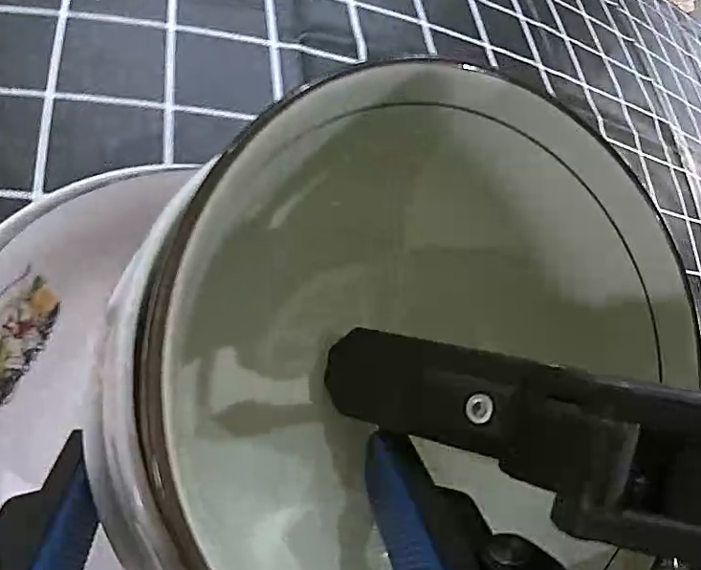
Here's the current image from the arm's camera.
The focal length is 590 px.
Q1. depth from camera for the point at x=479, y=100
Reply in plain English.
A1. The distance between the lens and the point at x=479, y=100 is 10.9 cm.

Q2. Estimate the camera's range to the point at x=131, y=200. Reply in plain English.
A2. The distance from the camera to the point at x=131, y=200 is 15.0 cm.

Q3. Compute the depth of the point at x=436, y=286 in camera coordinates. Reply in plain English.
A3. The point at x=436, y=286 is at a depth of 12.6 cm.

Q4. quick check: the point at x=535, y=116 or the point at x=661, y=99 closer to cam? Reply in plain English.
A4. In this photo, of the point at x=535, y=116 and the point at x=661, y=99, the one closer to the camera is the point at x=535, y=116.

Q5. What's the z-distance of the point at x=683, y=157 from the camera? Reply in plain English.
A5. The depth of the point at x=683, y=157 is 43.3 cm.

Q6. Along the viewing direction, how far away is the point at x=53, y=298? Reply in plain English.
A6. The range from the camera to the point at x=53, y=298 is 13.8 cm.

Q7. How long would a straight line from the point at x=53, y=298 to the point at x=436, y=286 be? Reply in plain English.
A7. A straight line from the point at x=53, y=298 to the point at x=436, y=286 would be 9.6 cm long.

